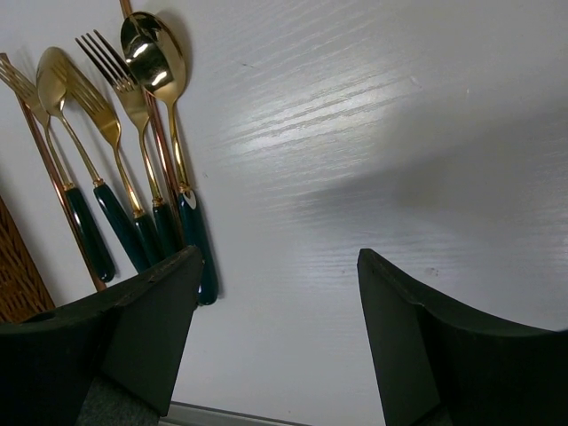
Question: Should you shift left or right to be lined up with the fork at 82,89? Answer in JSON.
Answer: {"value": "left"}

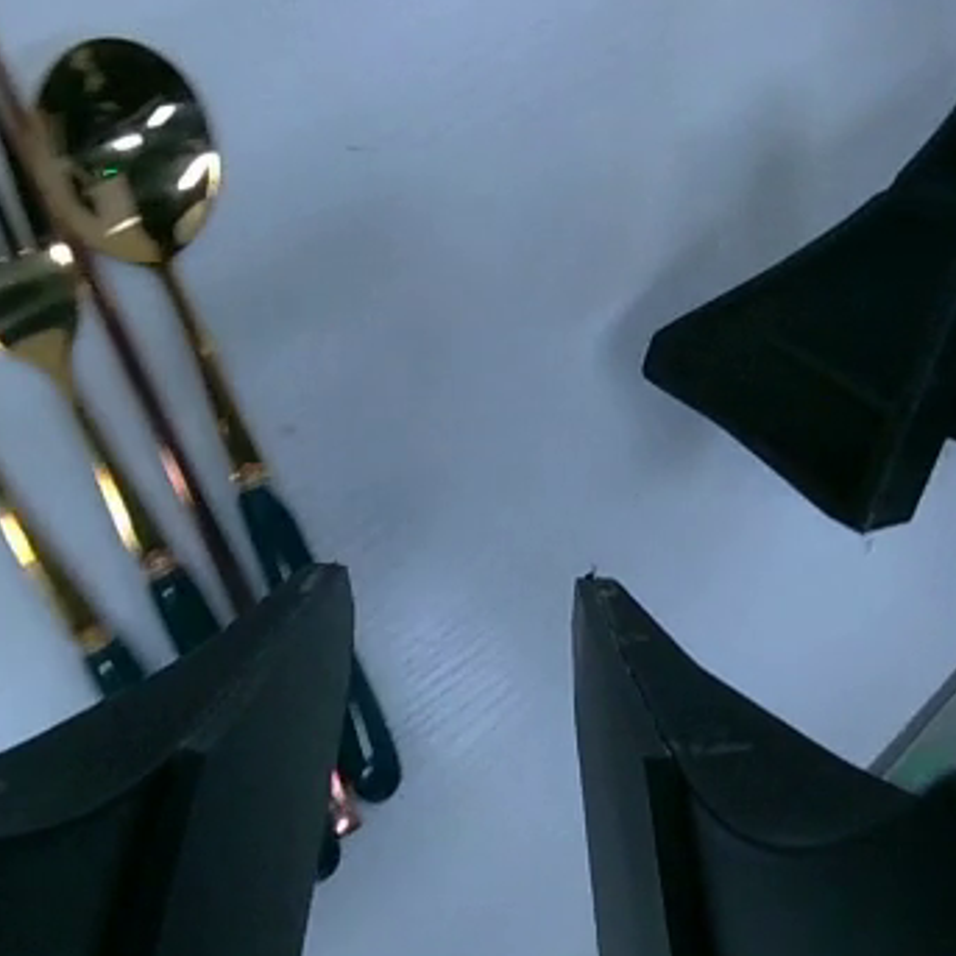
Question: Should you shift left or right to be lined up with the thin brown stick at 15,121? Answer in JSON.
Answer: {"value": "left"}

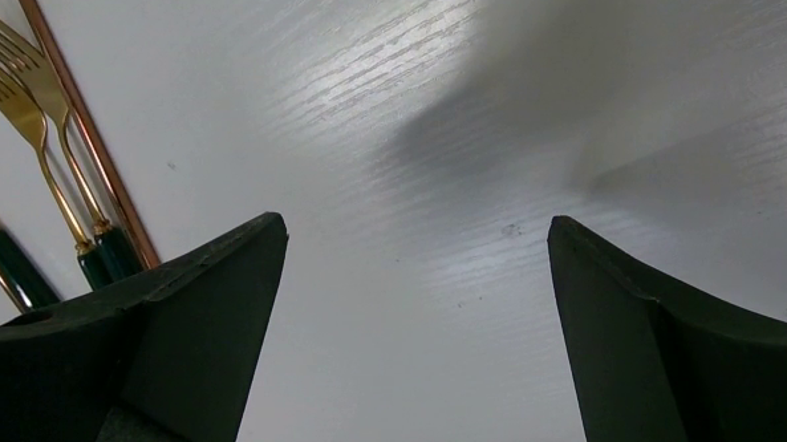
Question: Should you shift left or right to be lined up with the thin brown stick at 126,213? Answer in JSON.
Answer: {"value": "left"}

